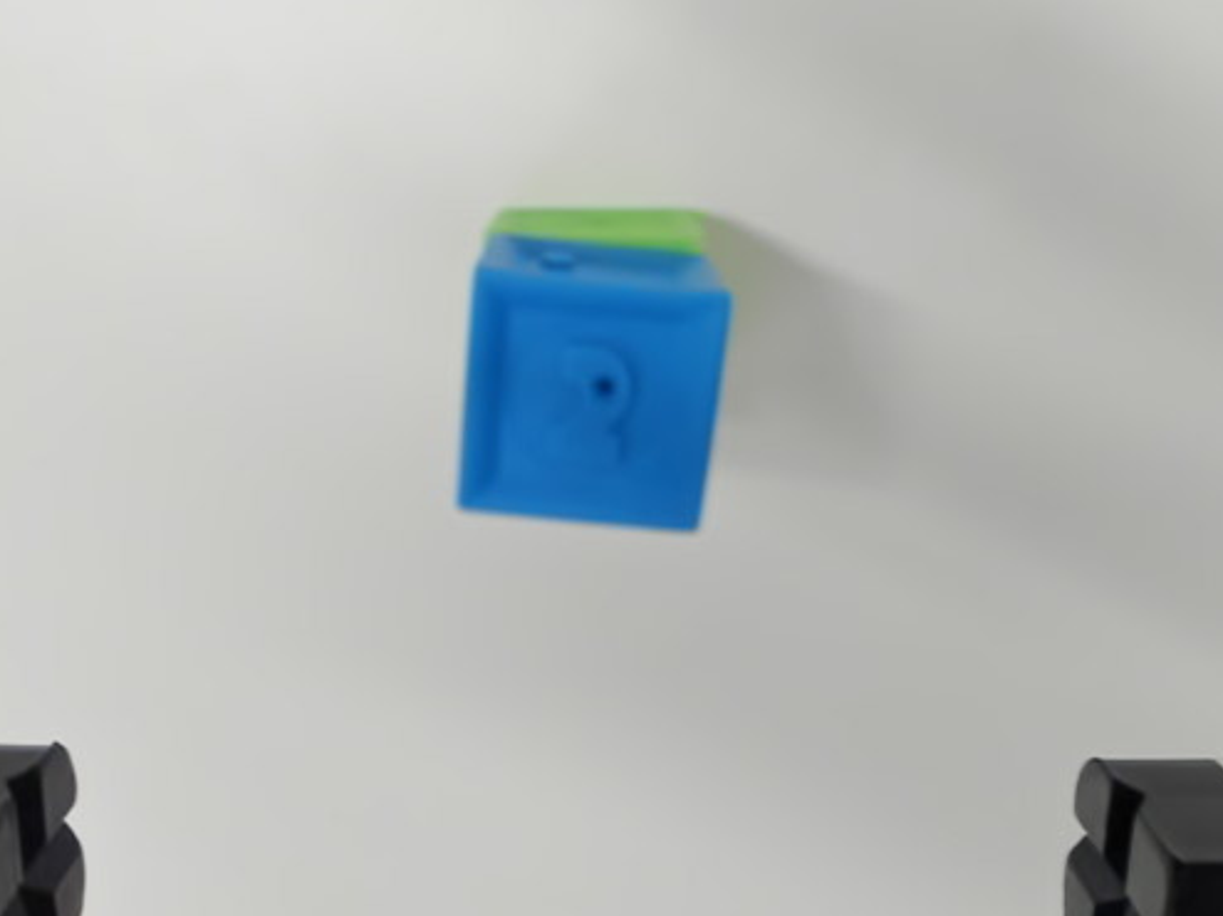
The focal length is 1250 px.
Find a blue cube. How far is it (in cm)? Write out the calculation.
Location: (600, 308)
Edges: (470, 354), (720, 374)
Apparent size = sqrt((720 - 470)^2 + (374 - 354)^2) = 251 px
True size: about 5.2 cm
Depth = focal length * true size / apparent size = 1250 * 5.2 / 251 = 25.9 cm
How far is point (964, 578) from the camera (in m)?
0.388
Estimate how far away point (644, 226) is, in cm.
32.7
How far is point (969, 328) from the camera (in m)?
0.365
